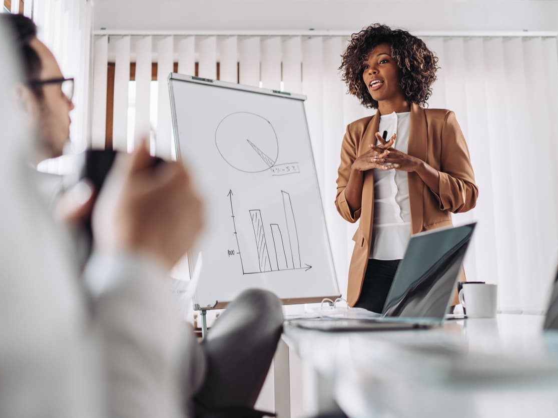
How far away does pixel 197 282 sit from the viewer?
1744 mm

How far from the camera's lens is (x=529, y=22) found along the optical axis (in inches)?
132

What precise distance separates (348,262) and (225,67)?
1.43 m

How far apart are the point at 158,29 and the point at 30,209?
323cm

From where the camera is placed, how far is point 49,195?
1.98 ft

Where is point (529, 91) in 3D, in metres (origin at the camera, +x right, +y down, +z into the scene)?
(1.64, -0.77, 3.24)

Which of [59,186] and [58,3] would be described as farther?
[58,3]

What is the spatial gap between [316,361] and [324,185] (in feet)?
8.45

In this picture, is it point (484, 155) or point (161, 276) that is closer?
point (161, 276)

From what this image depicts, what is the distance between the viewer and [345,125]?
3.11 metres

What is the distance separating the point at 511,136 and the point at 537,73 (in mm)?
482

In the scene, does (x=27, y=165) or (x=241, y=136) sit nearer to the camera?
(x=27, y=165)

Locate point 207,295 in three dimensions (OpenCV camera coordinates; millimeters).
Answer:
(-254, 308, 1749)

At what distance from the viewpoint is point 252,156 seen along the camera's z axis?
6.76 feet

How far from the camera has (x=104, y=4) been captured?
312 cm

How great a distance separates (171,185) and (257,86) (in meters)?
2.92

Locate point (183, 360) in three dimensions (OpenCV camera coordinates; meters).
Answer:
(-0.10, 0.16, 0.53)

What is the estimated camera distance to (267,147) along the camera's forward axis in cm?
211

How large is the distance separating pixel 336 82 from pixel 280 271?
165cm

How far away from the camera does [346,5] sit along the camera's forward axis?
328 centimetres

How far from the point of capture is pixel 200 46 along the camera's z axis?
123 inches

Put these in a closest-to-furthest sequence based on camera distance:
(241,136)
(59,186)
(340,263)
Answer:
(59,186), (241,136), (340,263)

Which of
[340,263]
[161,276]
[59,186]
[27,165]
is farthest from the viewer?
[340,263]
